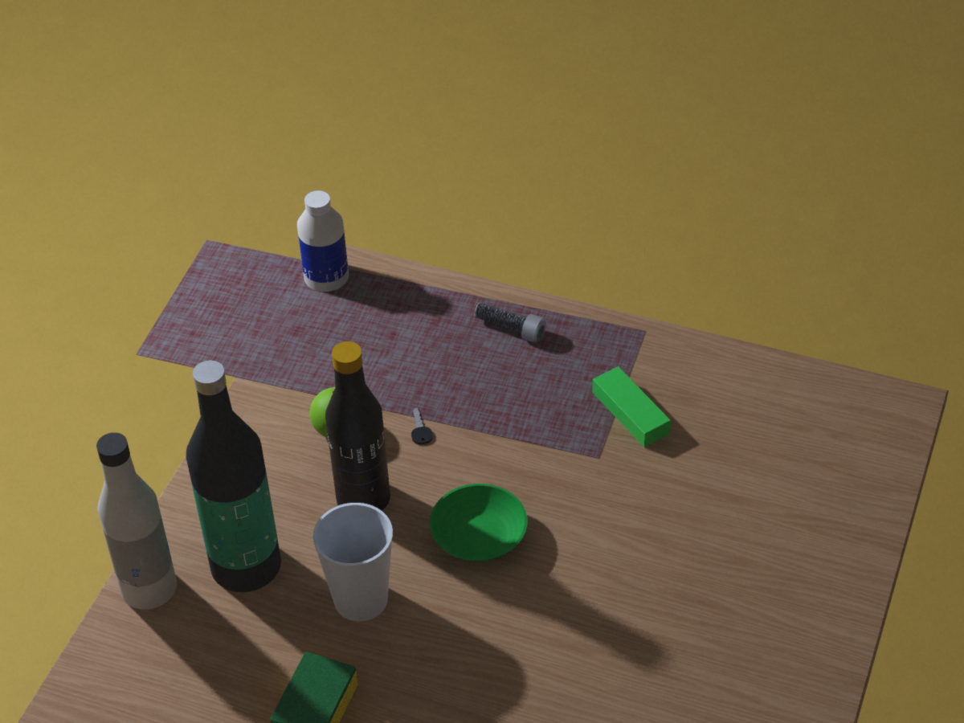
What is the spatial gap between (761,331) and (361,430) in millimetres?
1725

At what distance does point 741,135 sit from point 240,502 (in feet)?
7.501

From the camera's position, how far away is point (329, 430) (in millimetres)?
1974

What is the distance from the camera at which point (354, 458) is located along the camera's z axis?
1.985 metres

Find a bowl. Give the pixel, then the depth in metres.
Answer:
[478,522], 2.044 metres

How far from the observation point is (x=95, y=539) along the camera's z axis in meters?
3.249

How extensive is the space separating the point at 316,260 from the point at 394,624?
51.2cm

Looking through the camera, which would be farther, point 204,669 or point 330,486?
point 330,486

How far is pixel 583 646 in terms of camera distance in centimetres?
193.3

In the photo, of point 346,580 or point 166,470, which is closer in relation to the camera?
point 346,580

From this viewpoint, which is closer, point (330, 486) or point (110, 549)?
point (110, 549)

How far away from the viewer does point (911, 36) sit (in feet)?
13.654

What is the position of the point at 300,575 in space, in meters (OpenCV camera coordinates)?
(-0.193, 0.228, 2.006)

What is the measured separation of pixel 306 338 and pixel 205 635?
1.428 feet

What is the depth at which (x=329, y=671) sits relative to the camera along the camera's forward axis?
1882mm

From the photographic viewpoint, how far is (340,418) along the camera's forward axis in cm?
195.3

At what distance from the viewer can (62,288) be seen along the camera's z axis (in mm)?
3681

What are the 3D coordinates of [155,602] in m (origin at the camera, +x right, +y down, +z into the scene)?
(-0.343, 0.253, 1.975)

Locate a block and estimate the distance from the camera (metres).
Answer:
[631,406], 2.127 metres
